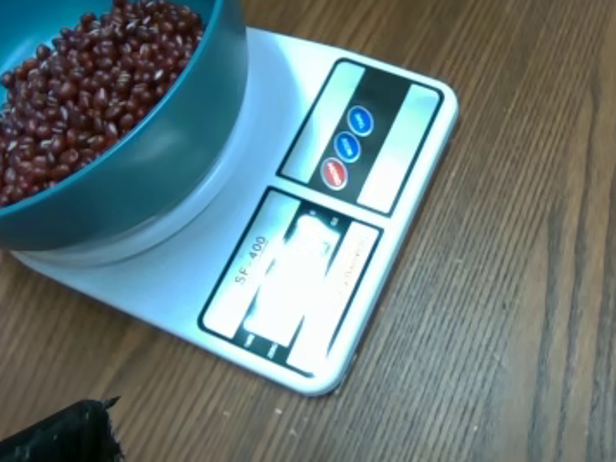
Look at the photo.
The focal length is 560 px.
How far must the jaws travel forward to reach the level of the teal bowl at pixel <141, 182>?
around 10.4cm

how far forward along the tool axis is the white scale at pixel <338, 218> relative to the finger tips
around 14.9cm

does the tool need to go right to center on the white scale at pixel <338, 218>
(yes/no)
no

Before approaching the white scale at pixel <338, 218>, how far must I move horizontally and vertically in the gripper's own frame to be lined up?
2.2cm left and 2.8cm down

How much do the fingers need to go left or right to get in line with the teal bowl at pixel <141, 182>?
8.3cm left

